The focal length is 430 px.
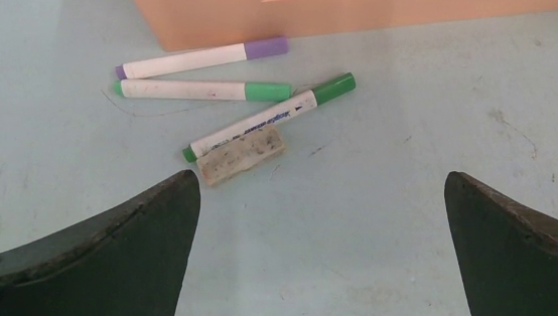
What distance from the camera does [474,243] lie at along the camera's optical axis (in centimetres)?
11.8

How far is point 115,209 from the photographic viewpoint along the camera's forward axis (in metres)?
0.115

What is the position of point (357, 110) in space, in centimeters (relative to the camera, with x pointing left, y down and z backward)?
(-5.3, -3.3, -28.9)

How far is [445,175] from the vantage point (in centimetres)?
26.4

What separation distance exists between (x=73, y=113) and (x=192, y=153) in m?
0.099

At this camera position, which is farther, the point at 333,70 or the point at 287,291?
the point at 333,70

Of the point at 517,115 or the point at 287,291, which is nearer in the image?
the point at 287,291

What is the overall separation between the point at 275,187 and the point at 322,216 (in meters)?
0.035

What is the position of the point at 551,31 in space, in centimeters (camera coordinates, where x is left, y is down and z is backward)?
(-20.0, -9.2, -29.2)

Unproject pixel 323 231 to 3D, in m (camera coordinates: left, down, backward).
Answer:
(-0.028, 0.044, -0.262)

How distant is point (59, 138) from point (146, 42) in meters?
0.091

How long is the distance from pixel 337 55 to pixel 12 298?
269 mm

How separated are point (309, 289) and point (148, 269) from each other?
152 mm

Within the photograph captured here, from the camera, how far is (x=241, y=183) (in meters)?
0.280

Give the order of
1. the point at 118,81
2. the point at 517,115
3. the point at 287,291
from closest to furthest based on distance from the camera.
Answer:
the point at 287,291, the point at 517,115, the point at 118,81

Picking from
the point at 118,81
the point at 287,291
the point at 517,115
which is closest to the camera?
the point at 287,291

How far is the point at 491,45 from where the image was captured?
0.294 m

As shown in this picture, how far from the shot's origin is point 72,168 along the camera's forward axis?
11.81 inches

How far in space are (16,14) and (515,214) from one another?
1.286ft

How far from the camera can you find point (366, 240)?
0.257 meters

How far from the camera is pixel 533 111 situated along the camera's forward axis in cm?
27.2

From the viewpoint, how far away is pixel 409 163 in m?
0.270

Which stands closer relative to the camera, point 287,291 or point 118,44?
point 287,291
